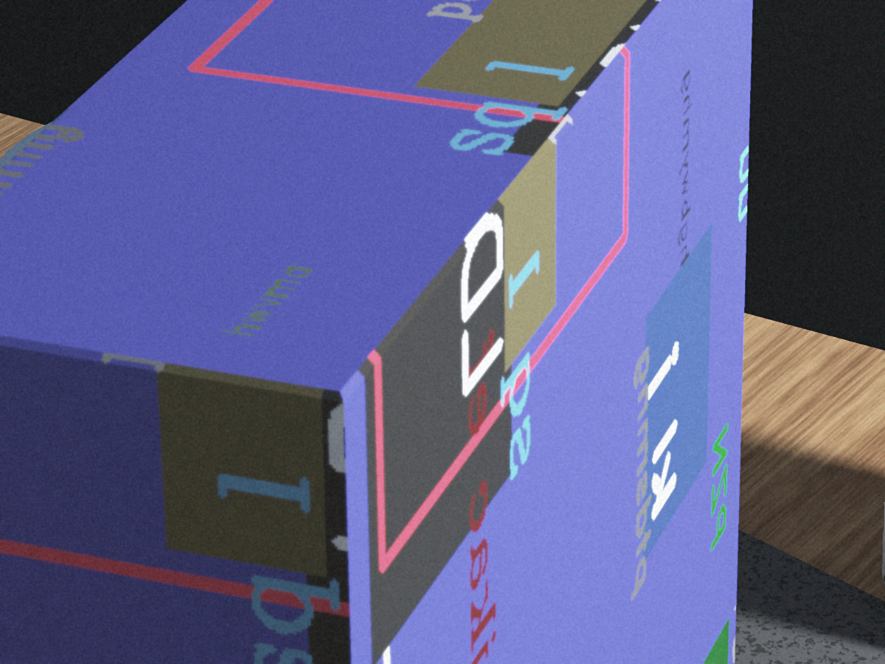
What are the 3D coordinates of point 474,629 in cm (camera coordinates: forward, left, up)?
(46.3, -0.4, -3.6)

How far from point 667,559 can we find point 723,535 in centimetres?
3.2

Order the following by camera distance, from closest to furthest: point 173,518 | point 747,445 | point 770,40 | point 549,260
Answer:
point 173,518 → point 549,260 → point 747,445 → point 770,40

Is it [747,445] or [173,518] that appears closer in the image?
[173,518]

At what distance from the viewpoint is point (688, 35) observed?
1.691 ft

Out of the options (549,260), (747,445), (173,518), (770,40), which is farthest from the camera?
(770,40)

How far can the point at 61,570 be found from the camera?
0.430 metres

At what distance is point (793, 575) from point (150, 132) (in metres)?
0.325

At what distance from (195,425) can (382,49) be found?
9.1cm

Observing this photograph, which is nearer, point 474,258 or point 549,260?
point 474,258

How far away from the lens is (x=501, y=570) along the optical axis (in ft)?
1.542

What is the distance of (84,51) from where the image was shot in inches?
52.15

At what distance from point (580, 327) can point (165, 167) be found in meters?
0.062

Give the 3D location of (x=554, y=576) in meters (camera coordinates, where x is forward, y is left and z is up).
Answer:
(0.493, -0.015, -0.032)

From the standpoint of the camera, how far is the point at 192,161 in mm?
459

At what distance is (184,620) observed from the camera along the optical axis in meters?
0.427

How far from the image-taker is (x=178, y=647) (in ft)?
1.406

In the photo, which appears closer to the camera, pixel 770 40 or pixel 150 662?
pixel 150 662

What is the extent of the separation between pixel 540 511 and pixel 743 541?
298 millimetres

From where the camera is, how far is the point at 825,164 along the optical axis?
1172 millimetres

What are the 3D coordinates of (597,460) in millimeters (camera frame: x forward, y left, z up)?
(504, -21, -17)

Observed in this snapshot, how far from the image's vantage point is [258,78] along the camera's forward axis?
1.579ft

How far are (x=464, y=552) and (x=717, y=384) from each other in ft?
0.375
